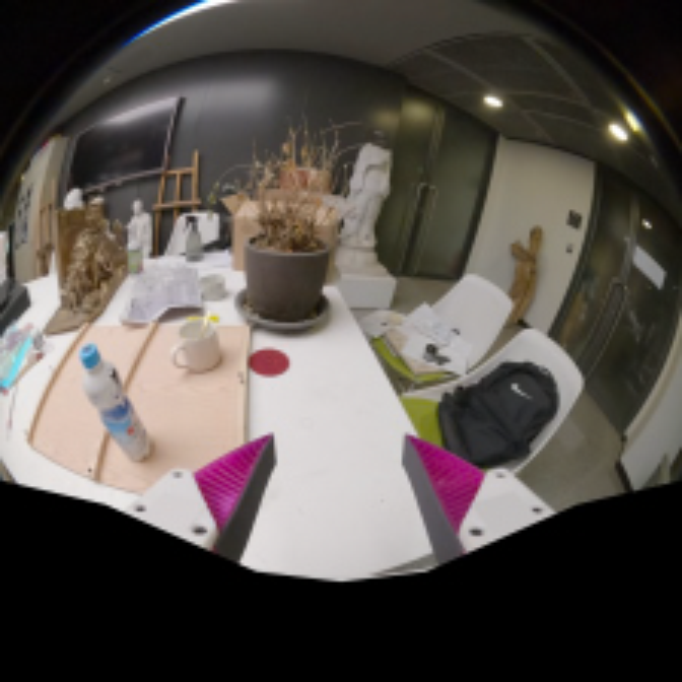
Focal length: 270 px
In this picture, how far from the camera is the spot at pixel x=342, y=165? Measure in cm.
approx. 242.2 cm
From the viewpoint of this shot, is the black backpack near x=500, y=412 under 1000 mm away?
yes
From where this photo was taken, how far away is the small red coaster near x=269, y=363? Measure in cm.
approx. 56.3 cm
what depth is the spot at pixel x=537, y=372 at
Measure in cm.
approx. 75.7 cm
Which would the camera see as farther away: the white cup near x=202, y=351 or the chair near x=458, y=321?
the chair
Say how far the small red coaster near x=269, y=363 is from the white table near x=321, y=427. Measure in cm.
approx. 19.4 cm
